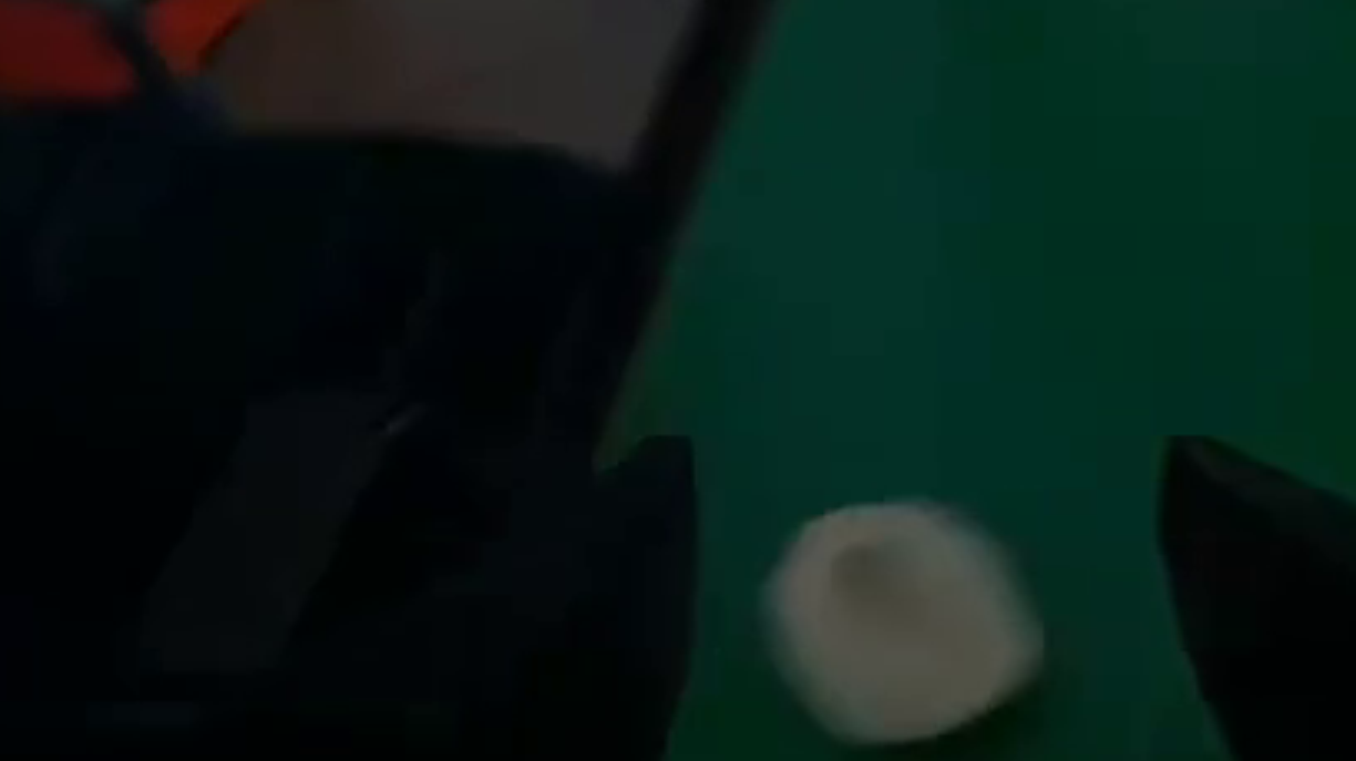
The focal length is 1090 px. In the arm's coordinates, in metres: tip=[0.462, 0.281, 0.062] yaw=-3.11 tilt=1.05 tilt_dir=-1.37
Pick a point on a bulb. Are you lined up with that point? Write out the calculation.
Bulb: at (902, 623)
Going straight down, the gripper lands at: (1017, 645)
Offset right in the picture ≈ -0.014 m
Offset up in the picture ≈ 0.003 m
Picture right, in the arm's axes = (cos(yaw), sin(yaw)) = (cos(-3.11), sin(-3.11)) = (-1.000, -0.032)
Picture up, in the arm's axes = (-sin(yaw), cos(yaw)) = (0.032, -1.000)
Move = offset right · picture right + offset up · picture up = -0.014 · (-1.000, -0.032) + 0.003 · (0.032, -1.000) = (0.014, -0.003) m
New position = tip + move = (0.462, 0.281) + (0.014, -0.003) = (0.476, 0.278) m
Distance to move = √(0.014² + (-0.003)²) = 0.014 m
Lined up (within 0.02 m)? 0.014 < 0.02, so yes
